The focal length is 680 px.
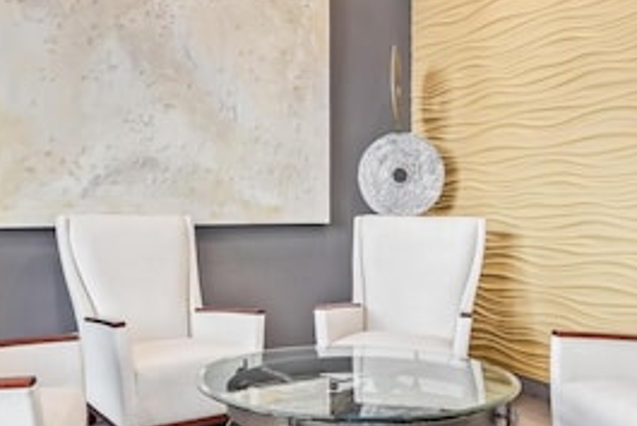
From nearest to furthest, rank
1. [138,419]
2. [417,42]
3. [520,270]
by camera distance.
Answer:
[138,419] → [520,270] → [417,42]

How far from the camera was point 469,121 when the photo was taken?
4.25 meters

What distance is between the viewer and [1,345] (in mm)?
2401

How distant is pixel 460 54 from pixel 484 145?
63cm

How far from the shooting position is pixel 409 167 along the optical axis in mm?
4271

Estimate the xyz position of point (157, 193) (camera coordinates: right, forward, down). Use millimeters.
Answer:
(-872, 3621, -105)

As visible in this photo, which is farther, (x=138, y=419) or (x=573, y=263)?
(x=573, y=263)

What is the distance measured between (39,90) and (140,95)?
20.3 inches

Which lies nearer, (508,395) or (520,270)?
(508,395)

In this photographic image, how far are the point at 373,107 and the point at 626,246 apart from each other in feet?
6.09

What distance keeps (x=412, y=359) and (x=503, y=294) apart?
1.43m

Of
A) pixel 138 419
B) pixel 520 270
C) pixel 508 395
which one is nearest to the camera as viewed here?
pixel 508 395

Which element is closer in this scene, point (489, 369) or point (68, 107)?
point (489, 369)

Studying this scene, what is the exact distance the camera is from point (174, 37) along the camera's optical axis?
12.0 ft

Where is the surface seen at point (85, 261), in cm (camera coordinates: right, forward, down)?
(-111, 319, 23)

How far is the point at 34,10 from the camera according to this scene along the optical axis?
3238mm

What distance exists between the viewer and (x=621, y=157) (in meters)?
3.36

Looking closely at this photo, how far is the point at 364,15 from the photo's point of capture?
453cm

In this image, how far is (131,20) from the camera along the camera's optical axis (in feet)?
11.6

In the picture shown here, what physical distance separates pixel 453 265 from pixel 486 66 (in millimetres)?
1293

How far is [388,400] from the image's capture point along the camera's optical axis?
2.17 meters

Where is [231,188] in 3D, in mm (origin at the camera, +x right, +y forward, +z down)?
(-503, 3878, -139)

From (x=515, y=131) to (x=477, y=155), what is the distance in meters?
0.33
